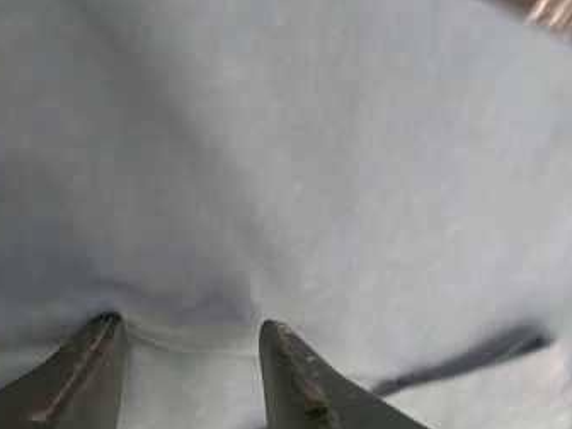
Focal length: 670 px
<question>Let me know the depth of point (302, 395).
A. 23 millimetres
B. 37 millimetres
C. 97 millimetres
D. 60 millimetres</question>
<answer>C</answer>
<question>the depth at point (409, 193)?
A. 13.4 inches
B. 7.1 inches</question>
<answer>B</answer>
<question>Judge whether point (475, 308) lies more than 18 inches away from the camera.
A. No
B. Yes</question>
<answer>A</answer>
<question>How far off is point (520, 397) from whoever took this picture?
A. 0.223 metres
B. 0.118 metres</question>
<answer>A</answer>
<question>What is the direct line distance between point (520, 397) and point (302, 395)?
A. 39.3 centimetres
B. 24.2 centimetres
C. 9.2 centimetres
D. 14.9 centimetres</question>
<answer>D</answer>
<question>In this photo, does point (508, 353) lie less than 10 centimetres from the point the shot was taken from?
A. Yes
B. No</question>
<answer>B</answer>
